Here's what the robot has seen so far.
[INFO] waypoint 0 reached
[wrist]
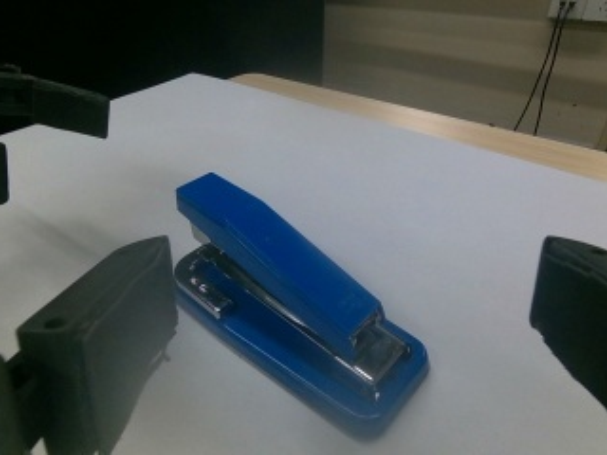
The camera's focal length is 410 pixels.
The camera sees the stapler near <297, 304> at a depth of 165 millimetres.
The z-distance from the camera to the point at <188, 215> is 197 millimetres.
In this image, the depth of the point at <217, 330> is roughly 195 millimetres.
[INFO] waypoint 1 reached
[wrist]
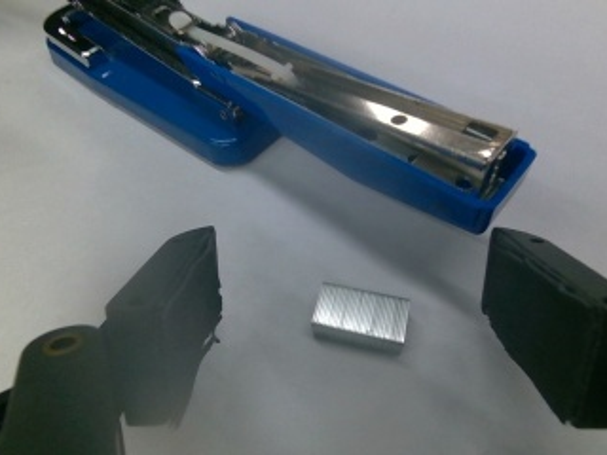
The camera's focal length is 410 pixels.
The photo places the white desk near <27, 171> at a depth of 157 millimetres.
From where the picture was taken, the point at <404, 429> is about 96 millimetres away.
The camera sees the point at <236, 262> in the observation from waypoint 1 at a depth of 127 millimetres.
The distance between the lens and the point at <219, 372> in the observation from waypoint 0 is 183 millimetres.
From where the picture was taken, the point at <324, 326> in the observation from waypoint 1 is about 108 millimetres away.
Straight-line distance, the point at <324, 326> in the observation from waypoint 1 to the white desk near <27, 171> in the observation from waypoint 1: 129 millimetres.
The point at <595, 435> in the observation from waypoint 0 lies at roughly 150 millimetres from the camera.
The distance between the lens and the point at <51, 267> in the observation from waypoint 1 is 131 millimetres.
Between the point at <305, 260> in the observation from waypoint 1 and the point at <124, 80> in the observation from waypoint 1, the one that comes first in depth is the point at <305, 260> in the observation from waypoint 1.
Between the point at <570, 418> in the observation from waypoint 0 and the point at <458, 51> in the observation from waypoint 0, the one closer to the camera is the point at <570, 418> in the observation from waypoint 0.
